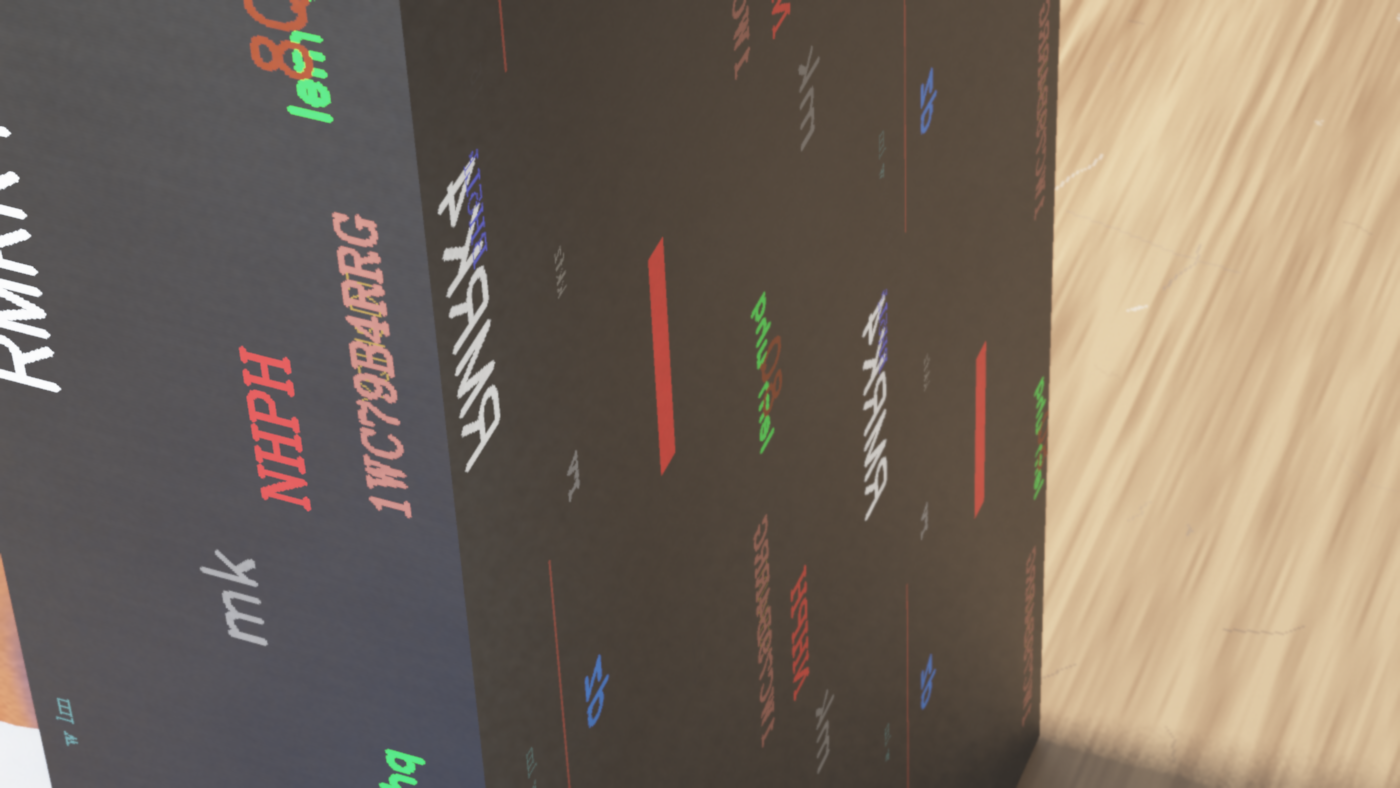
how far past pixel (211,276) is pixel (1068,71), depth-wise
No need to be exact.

42 cm

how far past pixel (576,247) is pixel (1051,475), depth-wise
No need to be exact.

31 cm

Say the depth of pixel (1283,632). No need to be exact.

69 cm

